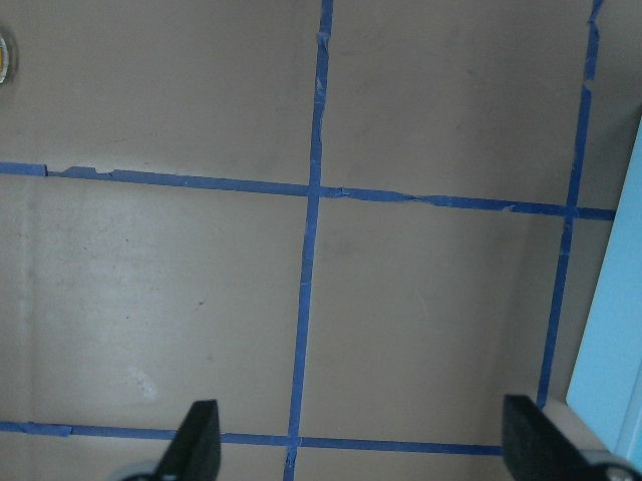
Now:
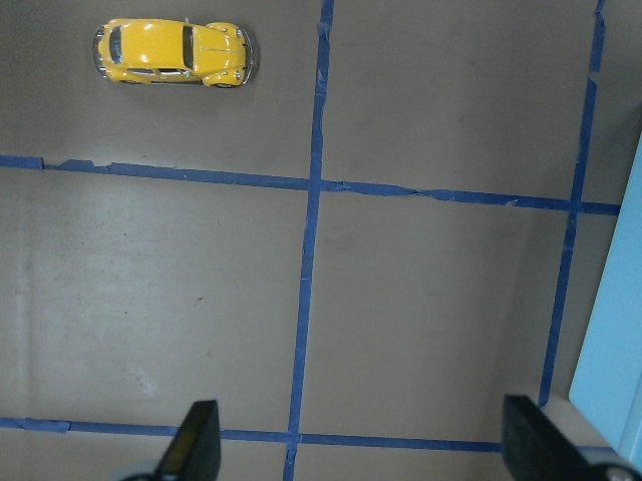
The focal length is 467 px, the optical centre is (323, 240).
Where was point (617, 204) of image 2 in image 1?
[612, 210]
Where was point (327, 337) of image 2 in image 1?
[326, 341]
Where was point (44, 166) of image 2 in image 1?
[48, 173]
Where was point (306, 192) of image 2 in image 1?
[305, 198]
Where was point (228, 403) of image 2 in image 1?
[228, 407]
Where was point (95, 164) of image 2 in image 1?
[98, 171]
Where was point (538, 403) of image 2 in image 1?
[536, 404]
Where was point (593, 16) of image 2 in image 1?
[587, 25]
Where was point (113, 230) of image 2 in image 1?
[115, 236]
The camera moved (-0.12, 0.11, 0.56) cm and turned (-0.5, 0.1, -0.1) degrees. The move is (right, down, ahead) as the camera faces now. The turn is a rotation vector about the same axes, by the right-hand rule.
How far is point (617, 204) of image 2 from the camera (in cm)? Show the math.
Same point in image 1: (612, 210)
Lens distortion: small
Corrected for the turn = (612, 210) rotated by (0.5, -0.1, 0.1) degrees = (611, 206)
Parallax in x = 611 - 617 = -6 px, too small to triangulate
Depth by eye ~ 42.5 cm
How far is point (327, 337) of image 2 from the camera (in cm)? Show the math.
Same point in image 1: (326, 341)
Lens distortion: small
Corrected for the turn = (326, 341) rotated by (0.5, -0.1, 0.1) degrees = (325, 337)
Parallax in x = 325 - 327 = -2 px, too small to triangulate
Depth by eye ~ 43.1 cm
